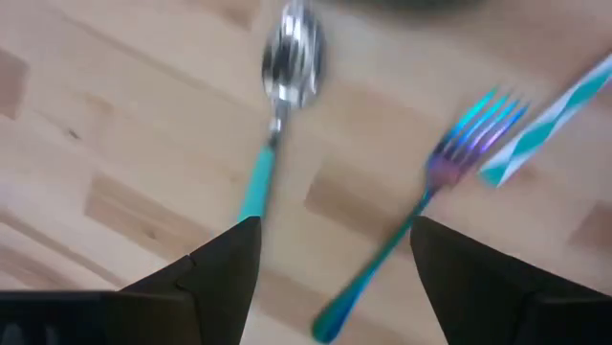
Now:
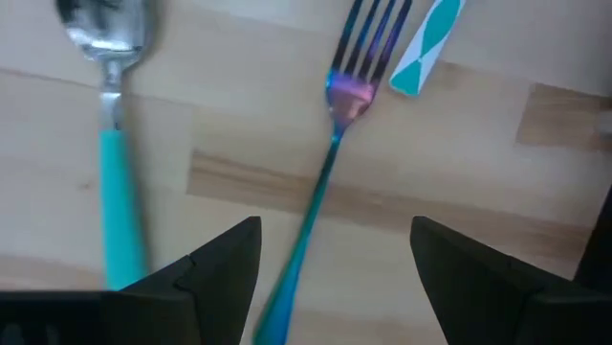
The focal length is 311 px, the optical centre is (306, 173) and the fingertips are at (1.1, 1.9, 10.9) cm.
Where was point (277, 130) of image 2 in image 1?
[383, 181]
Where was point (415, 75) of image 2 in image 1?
[500, 172]
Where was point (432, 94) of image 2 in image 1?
[509, 189]
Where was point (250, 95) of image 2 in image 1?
[370, 151]
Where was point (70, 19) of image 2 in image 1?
[268, 69]
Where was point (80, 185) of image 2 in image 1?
[231, 178]
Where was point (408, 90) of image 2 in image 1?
[491, 182]
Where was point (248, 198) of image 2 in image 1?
[347, 221]
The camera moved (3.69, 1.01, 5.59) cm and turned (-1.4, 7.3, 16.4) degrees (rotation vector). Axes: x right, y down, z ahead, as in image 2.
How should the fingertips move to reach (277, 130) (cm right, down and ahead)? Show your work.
Match in image 1: (383, 181)
Lens distortion: small
Without the rotation = (383, 181) rotated by (1.4, -7.3, -16.4) degrees = (341, 157)
Parallax in x = 341 - 277 = 64 px
Pixels from centre = 341 - 306 = 35 px
Depth = (focal length * move right - pixels from centre * move ahead) / parallax = (311 * 3.69 - 35 * 5.59) / 64 = (1147.59 - 195.65) / 64 = 951.94 / 64 = 14.9 cm
Right of the camera = (x - centre x) * depth / focal length = (277 - 306) * 14.9 / 311 = -1.4 cm
Down from the camera = (y - centre y) * depth / focal length = (130 - 173) * 14.9 / 311 = -2.1 cm
From the fingertips = (right, down, depth) - fingertips = (-1.4, -2.1, 14.9) - (1.1, 1.9, 10.9) = (-2.5, -4.0, 4.0) cm
Between the fingers? no
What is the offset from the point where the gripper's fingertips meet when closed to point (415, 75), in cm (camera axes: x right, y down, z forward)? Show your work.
Match in image 1: (500, 172)
Lens distortion: small
Without the rotation = (500, 172) rotated by (1.4, -7.3, -16.4) degrees = (441, 119)
Parallax in y = 119 - 75 = 44 px
Pixels from centre = 119 - 173 = -54 px
Depth = (focal length * move down - pixels from centre * move ahead) / parallax = (311 * 1.01 - (-54) * 5.59) / 44 = (314.11 - (-301.86)) / 44 = 615.97 / 44 = 14.0 cm
Right of the camera = (x - centre x) * depth / focal length = (415 - 306) * 14.0 / 311 = 4.9 cm
Down from the camera = (y - centre y) * depth / focal length = (75 - 173) * 14.0 / 311 = -4.4 cm
From the fingertips = (right, down, depth) - fingertips = (4.9, -4.4, 14.0) - (1.1, 1.9, 10.9) = (3.8, -6.3, 3.1) cm
Between the fingers? no
